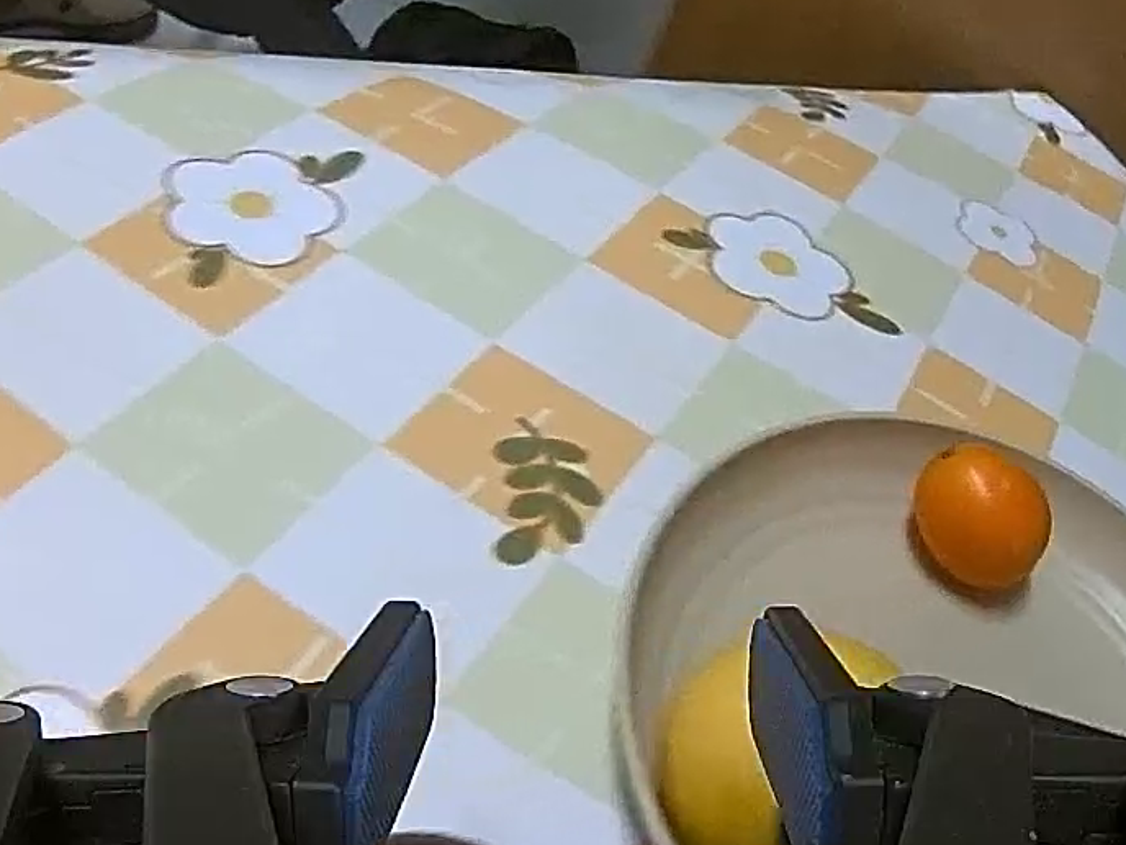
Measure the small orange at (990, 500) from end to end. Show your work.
Real size ~ 3.5 cm
Edges: (940, 569), (1018, 464)
Size in the image = sqrt((1018 - 940)**2 + (569 - 464)**2) = 131 px
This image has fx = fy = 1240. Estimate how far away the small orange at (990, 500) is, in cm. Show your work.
Depth = focal length * real size / size in the image = 1240 * 3.5 / 131 = 33.1 cm
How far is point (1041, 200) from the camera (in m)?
0.52
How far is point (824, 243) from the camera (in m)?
0.44
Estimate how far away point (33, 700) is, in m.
0.23
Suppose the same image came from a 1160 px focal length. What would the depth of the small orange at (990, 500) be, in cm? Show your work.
Depth = focal length * real size / size in the image = 1160 * 3.5 / 131 = 31.0 cm
